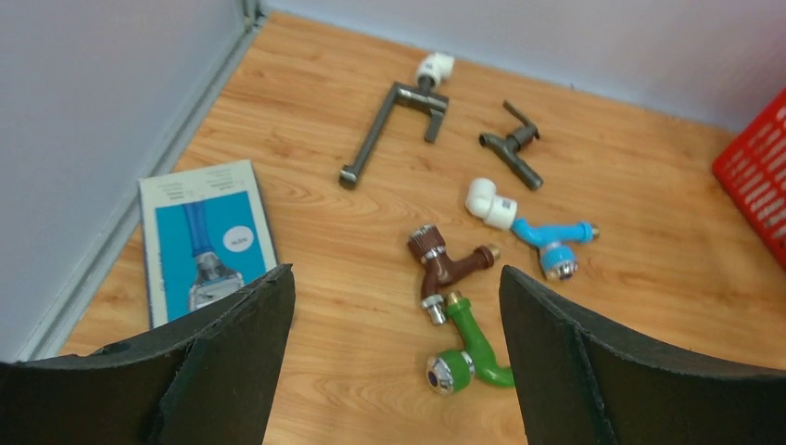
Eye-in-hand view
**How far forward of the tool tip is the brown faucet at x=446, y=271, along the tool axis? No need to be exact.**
around 6 in

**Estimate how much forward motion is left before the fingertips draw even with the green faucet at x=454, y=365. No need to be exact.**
around 2 in

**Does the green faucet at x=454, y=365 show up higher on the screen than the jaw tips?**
no

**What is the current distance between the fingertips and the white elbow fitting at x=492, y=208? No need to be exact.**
around 13 in

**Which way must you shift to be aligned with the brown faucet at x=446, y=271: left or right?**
right

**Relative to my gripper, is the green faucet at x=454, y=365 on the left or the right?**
right

